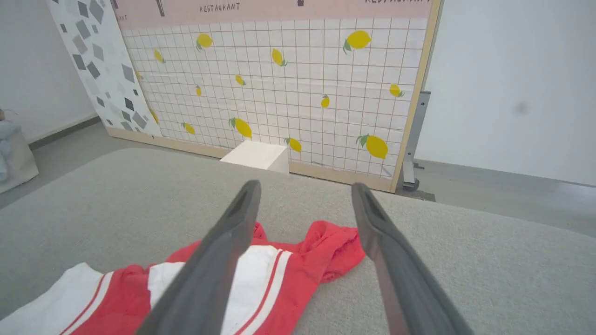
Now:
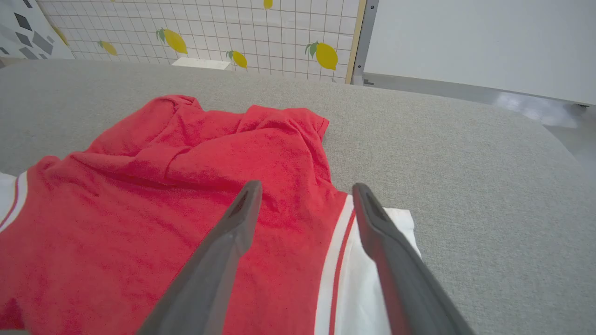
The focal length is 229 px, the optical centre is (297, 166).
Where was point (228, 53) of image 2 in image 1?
[286, 139]
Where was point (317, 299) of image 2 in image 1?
out of view
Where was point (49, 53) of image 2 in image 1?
[142, 127]
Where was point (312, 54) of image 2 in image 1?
[362, 144]
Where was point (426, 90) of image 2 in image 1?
[486, 180]
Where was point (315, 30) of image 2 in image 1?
[366, 125]
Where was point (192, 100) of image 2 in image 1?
[256, 225]
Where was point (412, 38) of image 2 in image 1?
[466, 130]
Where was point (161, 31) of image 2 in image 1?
[233, 120]
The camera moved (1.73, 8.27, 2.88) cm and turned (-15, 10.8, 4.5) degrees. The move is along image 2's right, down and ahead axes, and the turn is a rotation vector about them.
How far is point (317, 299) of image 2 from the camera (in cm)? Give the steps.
In image 1: out of view, so can't triangulate
Depth by eye ≈ 16.0 cm
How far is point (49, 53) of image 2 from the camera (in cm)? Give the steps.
In image 1: (142, 127)
Lens distortion: too large to triangulate
Depth by eye ≈ 103.7 cm
